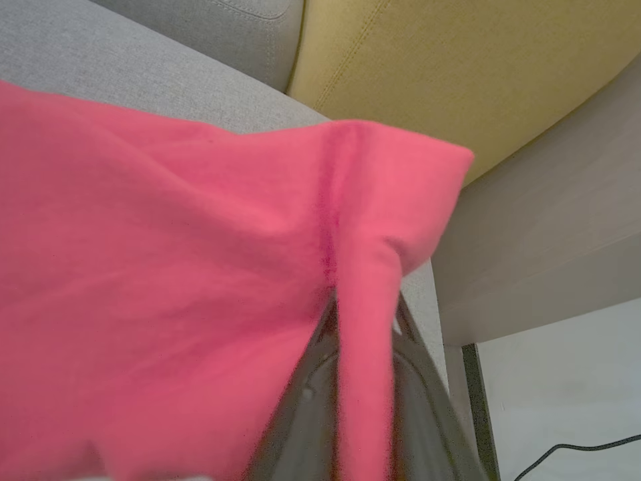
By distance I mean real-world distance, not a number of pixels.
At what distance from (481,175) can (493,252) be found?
13.1cm

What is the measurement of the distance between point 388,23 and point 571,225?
310 mm

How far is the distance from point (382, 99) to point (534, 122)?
19.9 centimetres

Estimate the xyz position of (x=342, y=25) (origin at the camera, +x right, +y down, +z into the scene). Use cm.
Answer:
(2.6, -24.0, 38.3)

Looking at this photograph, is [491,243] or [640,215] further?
[491,243]

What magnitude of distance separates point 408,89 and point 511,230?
239 millimetres

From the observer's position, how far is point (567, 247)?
14.49 inches

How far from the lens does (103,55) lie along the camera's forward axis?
25.2cm

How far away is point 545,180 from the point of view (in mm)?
410

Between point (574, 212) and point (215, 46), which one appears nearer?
point (574, 212)

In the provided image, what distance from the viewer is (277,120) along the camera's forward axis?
32.6cm

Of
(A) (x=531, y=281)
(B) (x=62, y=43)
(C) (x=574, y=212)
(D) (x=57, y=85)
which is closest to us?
(D) (x=57, y=85)

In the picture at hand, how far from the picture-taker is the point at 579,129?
38.1 centimetres

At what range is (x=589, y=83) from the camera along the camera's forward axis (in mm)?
349

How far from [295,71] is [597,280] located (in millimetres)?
506

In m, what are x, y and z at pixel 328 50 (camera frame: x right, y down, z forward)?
(0.011, -0.224, 0.406)

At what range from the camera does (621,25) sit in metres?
0.299

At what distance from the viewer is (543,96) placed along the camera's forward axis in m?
0.368

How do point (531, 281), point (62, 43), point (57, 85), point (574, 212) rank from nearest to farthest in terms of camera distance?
point (57, 85)
point (62, 43)
point (574, 212)
point (531, 281)

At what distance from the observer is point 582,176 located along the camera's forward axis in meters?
0.367

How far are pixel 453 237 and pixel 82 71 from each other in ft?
1.624

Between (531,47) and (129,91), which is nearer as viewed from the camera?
(129,91)

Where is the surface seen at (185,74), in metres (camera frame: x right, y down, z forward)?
(-0.108, -0.134, 0.289)
